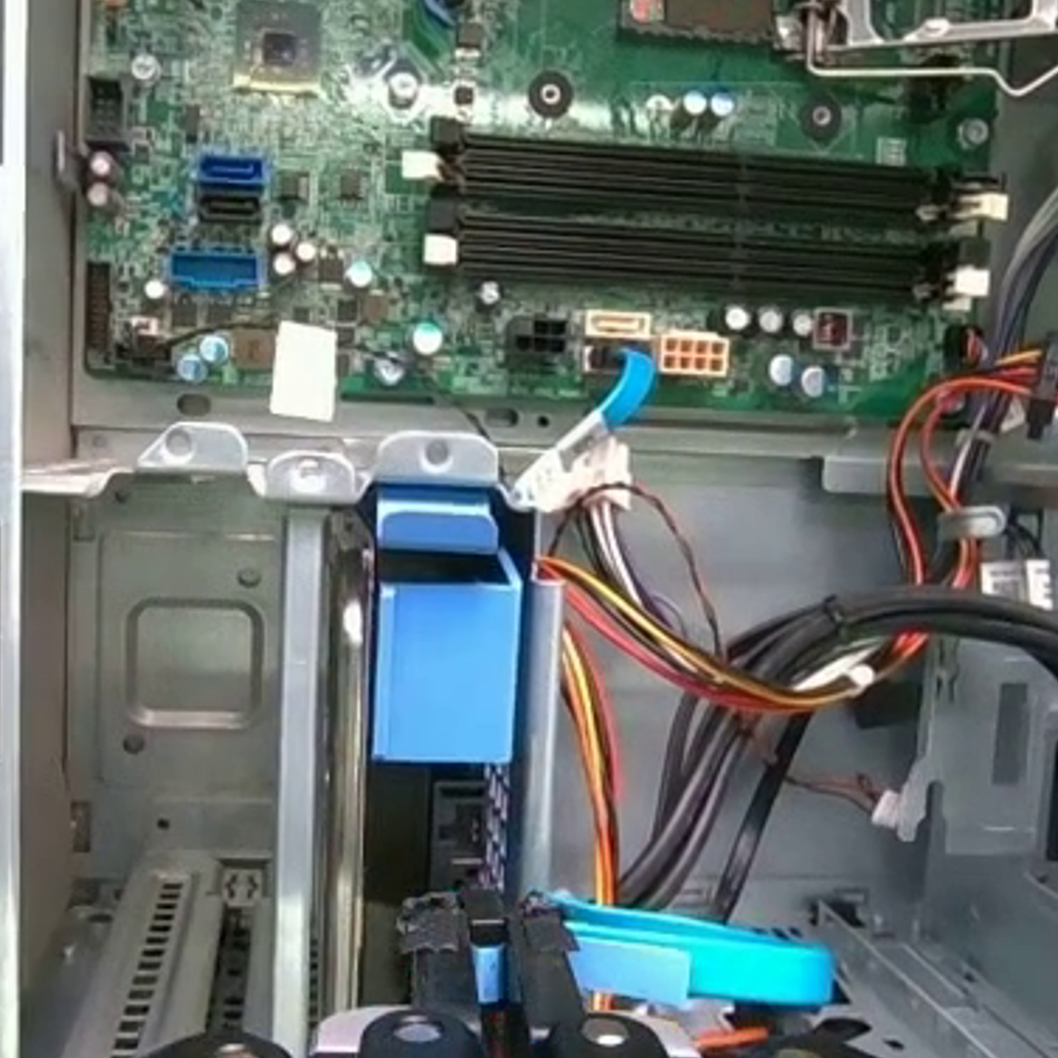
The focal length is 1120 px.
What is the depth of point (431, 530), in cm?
15.6
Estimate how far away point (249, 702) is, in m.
0.318
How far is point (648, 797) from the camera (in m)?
0.325
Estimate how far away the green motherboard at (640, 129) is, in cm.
30.3
